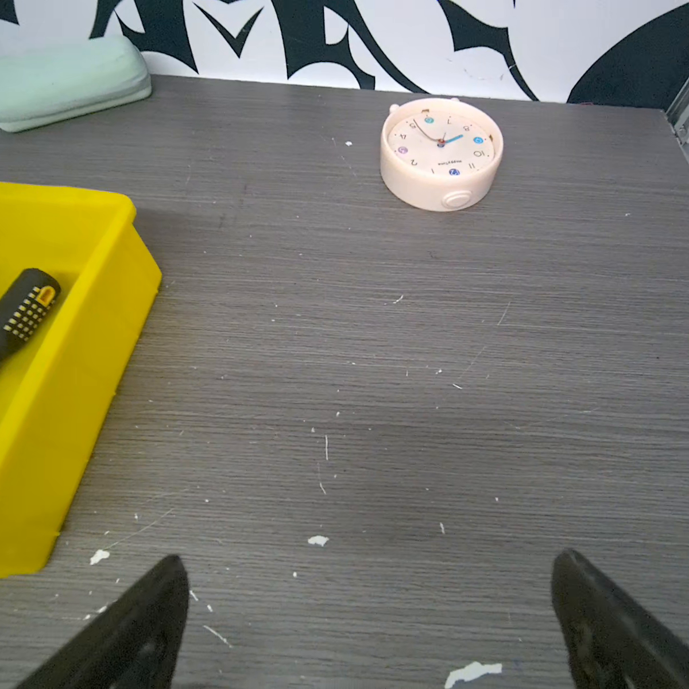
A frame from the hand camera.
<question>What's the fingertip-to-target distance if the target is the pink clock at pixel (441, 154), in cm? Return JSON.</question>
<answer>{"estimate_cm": 35.9}</answer>
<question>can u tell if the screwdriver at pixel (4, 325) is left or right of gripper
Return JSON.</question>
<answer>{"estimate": "left"}</answer>
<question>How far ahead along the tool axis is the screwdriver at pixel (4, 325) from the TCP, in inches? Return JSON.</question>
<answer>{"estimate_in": 8.0}</answer>
